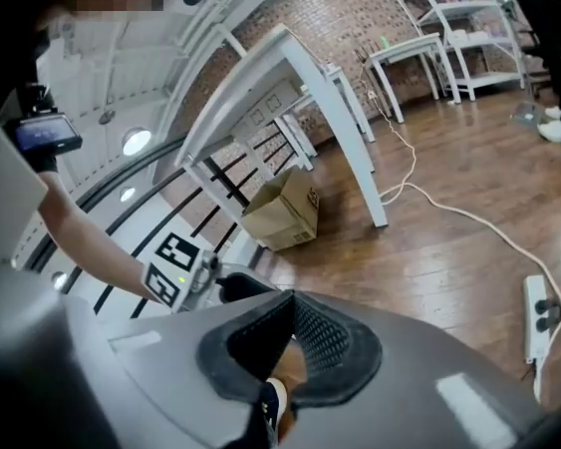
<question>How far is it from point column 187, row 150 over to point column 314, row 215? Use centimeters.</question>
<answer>Around 72.5 cm.</answer>
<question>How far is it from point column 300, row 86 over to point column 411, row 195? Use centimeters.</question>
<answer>Around 73.3 cm.</answer>
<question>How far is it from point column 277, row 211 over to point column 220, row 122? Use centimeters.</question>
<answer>Around 41.9 cm.</answer>
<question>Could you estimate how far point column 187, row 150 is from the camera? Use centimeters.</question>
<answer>The depth is 61.5 cm.</answer>
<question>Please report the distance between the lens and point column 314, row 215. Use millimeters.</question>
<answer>It's roughly 823 mm from the lens.</answer>
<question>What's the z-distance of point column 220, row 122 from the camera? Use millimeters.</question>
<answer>The camera is 484 mm from point column 220, row 122.</answer>
